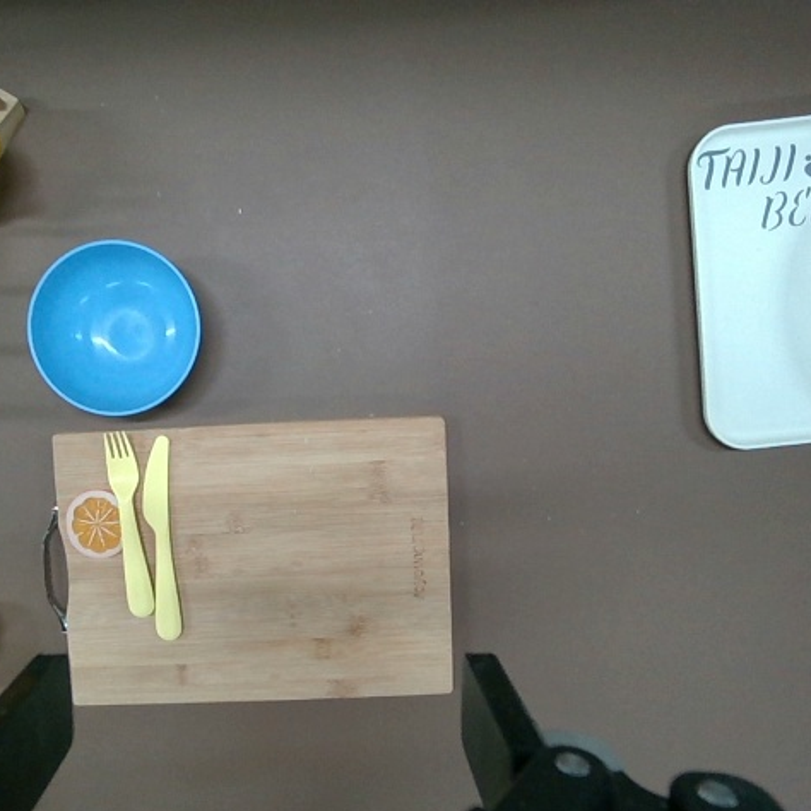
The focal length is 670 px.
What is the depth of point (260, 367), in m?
0.561
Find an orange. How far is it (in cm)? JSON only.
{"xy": [93, 526], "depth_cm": 55.7}
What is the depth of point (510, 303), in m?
0.553
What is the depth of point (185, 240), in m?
0.556
